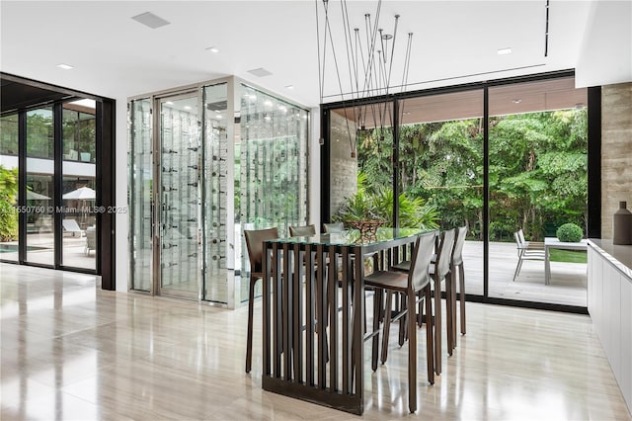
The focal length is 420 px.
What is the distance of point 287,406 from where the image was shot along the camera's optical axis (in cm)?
253

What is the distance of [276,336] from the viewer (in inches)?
106

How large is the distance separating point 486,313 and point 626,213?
172 centimetres

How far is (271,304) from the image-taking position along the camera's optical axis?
10.0 ft

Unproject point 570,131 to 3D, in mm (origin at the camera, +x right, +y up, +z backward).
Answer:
(2938, 907, -4816)

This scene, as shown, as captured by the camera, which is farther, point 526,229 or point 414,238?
point 526,229

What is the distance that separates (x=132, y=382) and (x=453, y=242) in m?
2.59

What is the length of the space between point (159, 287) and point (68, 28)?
3332 millimetres

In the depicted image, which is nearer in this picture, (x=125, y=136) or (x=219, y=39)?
(x=219, y=39)

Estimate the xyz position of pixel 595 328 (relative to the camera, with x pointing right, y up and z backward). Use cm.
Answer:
(256, -108, -381)

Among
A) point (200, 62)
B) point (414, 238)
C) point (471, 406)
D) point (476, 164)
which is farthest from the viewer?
point (476, 164)

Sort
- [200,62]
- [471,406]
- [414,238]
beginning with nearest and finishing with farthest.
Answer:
[471,406] < [414,238] < [200,62]

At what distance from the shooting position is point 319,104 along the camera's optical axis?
20.3 ft

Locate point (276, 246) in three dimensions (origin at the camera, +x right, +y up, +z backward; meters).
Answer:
(-0.26, -0.24, -2.74)

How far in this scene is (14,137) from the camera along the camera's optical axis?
7.68m

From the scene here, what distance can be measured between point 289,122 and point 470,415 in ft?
14.9

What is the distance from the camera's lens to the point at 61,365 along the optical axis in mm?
3176

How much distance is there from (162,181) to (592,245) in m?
5.04

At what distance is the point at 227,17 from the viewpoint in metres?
3.37

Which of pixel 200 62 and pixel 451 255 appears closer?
pixel 451 255

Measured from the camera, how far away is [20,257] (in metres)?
7.75

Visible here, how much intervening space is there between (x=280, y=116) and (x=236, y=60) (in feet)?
4.91

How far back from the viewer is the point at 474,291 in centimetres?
529
